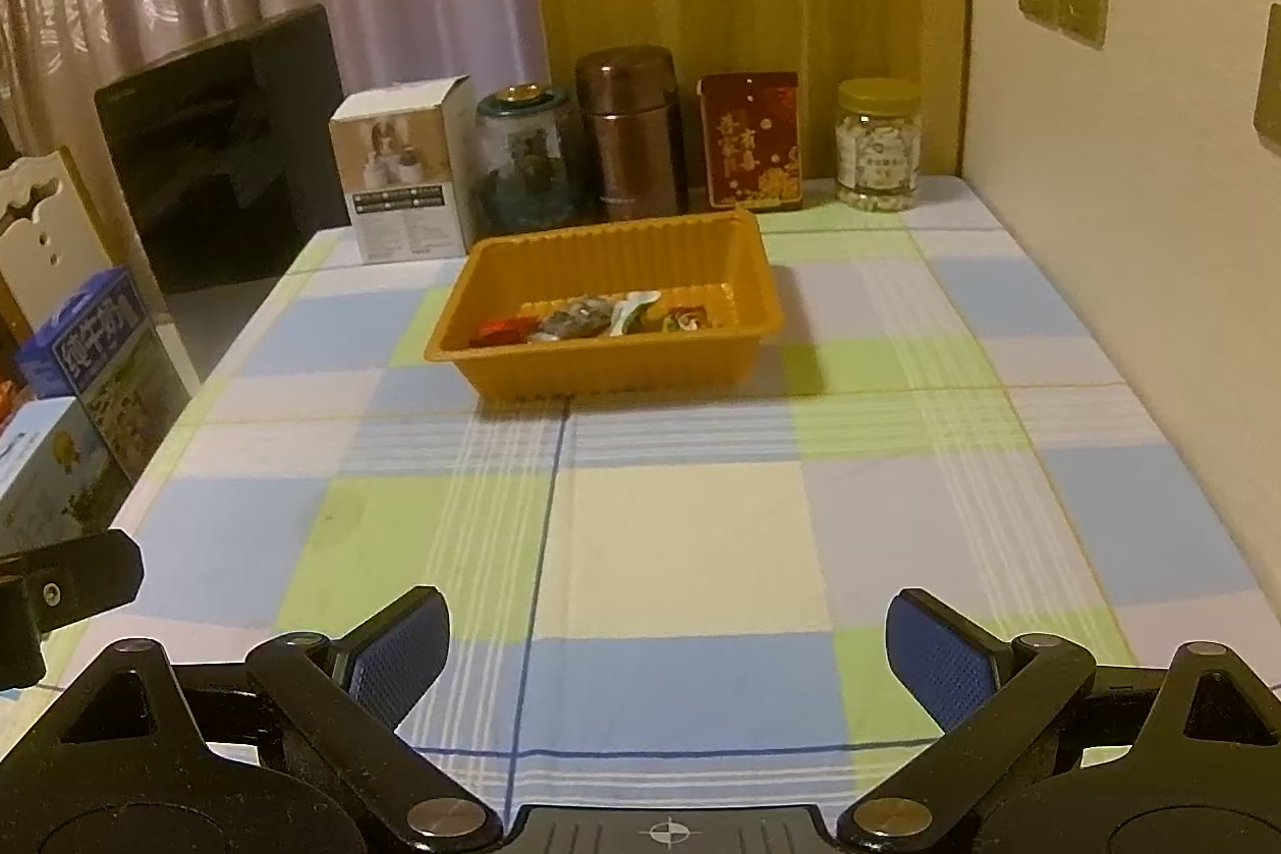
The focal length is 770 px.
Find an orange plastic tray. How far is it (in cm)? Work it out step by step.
Position in the image: (752, 282)
Edge pixels: (435, 326), (778, 296)
Size in pixels = sqrt((778 - 435)**2 + (326 - 296)**2) = 344 px
True size ~ 27.5 cm
Depth = focal length * true size / size in pixels = 770 * 27.5 / 344 = 61.6 cm
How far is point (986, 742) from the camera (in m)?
0.068
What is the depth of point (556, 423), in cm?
58.9
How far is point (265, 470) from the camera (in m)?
0.567
